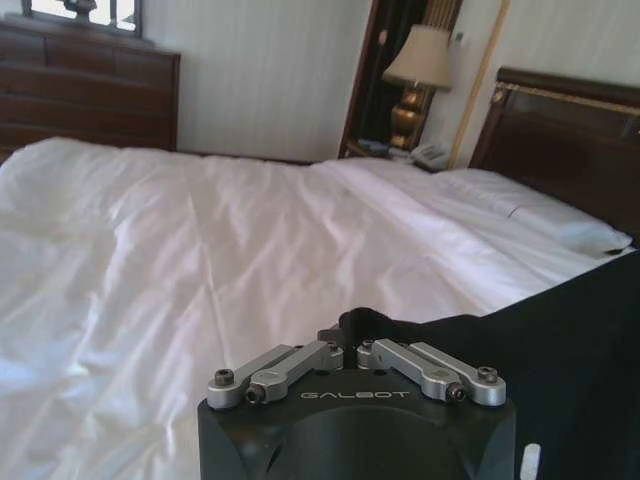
**Question:** Relative to the camera, is the point at 365,250 farther off than the point at 544,115? True or false?
**Answer:** false

**Question:** Can you tell how much farther the camera is from the point at 355,107 than from the point at 8,112?
**Answer:** approx. 3.9 ft

**Question:** What depth does the camera see the point at 80,408 at?
**Answer:** approx. 1.6 ft

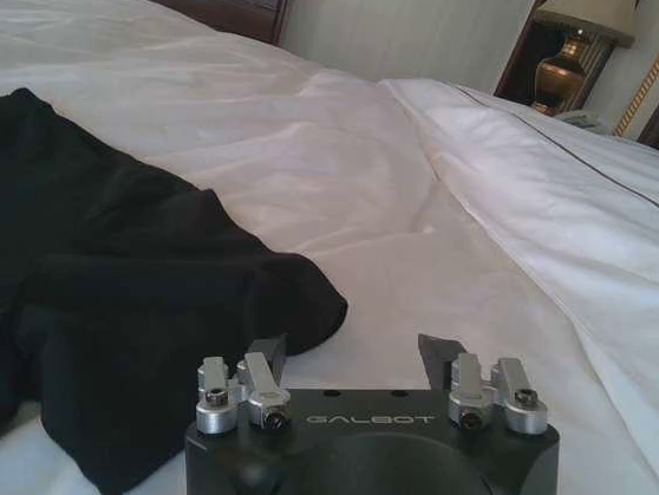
**Question:** Relative to the camera, is the point at 374,232 farther off than the point at 130,292? True or false?
**Answer:** true

**Question:** Can you tell how much farther the camera is from the point at 392,116 than from the sleeve seen at 197,277?
**Answer:** approx. 2.0 ft

**Question:** What depth does the camera see the point at 537,240 at?
**Answer:** approx. 1.5 ft

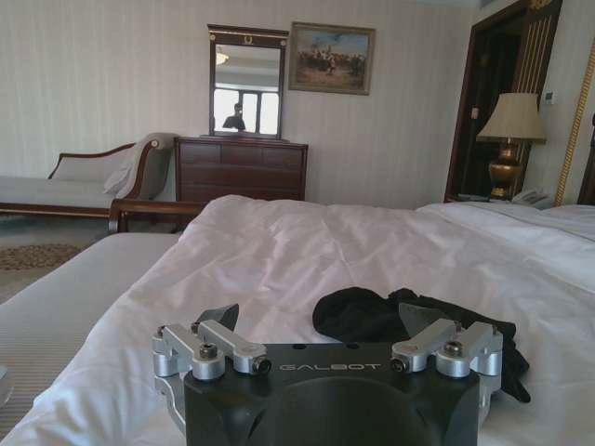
**Question:** Relative to the camera, is the point at 265,213 farther off than the shirt seen at 355,316? True or false?
**Answer:** true

**Question:** Can you tell how much farther the camera is from the point at 124,33 than from the point at 575,60?
**Answer:** approx. 3.4 ft

**Question:** What depth does the camera see the point at 334,47 at?
**Answer:** approx. 11.4 ft

